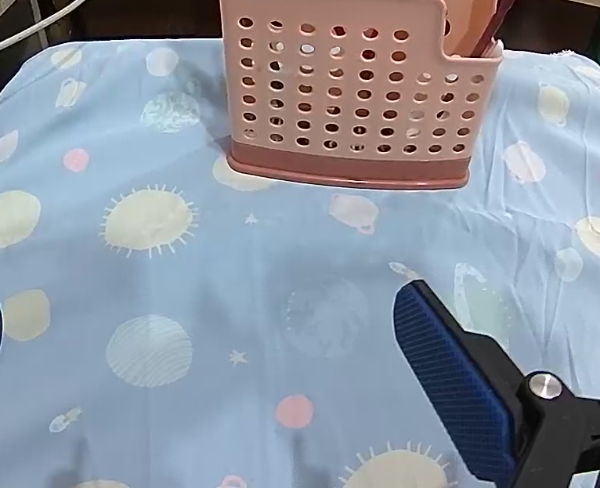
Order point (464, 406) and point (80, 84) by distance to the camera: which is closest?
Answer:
Point (464, 406).
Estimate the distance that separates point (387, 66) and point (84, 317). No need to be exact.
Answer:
0.24 m.
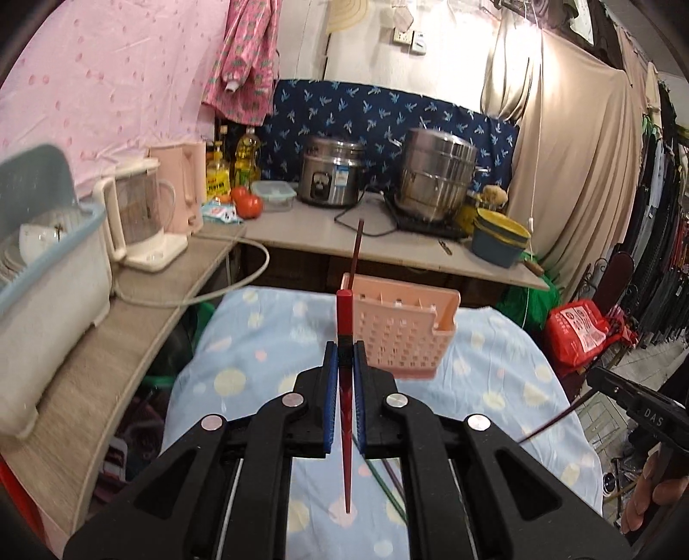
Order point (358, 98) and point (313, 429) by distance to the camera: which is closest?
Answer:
Point (313, 429).
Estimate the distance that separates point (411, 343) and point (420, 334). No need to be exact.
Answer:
0.02 m.
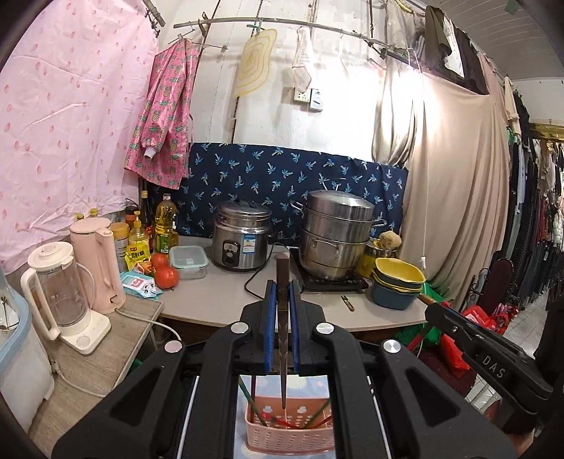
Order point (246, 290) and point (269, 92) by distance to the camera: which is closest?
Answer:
Point (246, 290).
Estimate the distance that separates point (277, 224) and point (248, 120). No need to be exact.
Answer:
0.59 m.
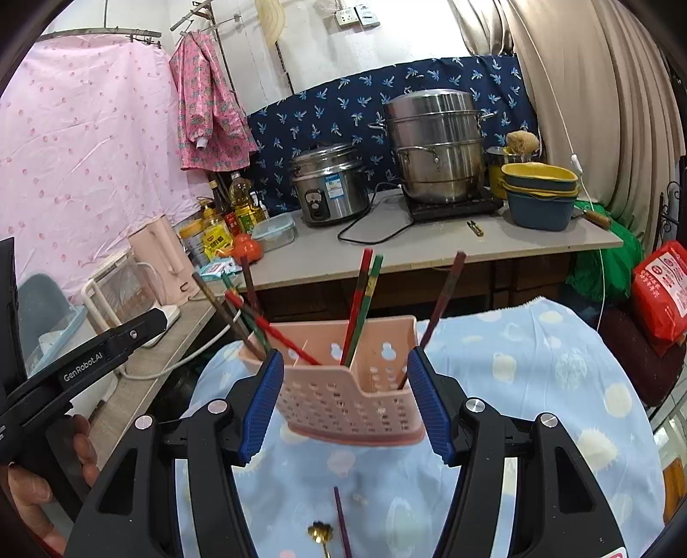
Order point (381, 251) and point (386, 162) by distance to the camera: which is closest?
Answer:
Point (381, 251).
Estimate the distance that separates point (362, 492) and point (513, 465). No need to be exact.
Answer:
0.17 m.
